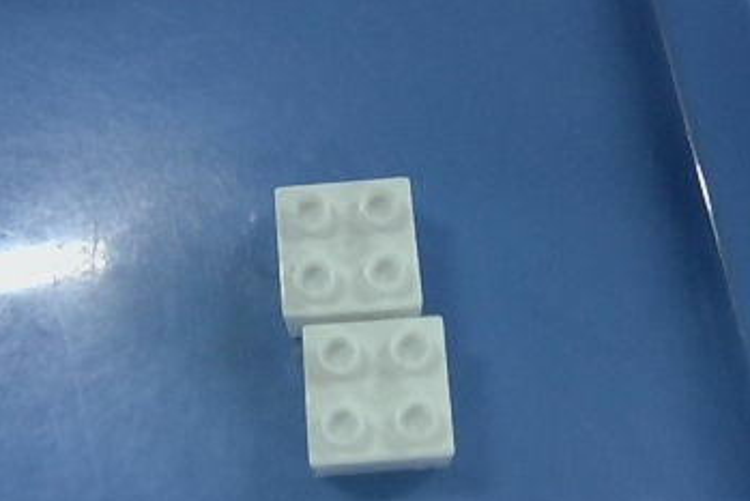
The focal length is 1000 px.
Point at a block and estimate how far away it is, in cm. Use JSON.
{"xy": [377, 392], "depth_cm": 22.2}
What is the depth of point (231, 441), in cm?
23.8
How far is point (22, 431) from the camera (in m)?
0.238
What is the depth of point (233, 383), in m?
0.242
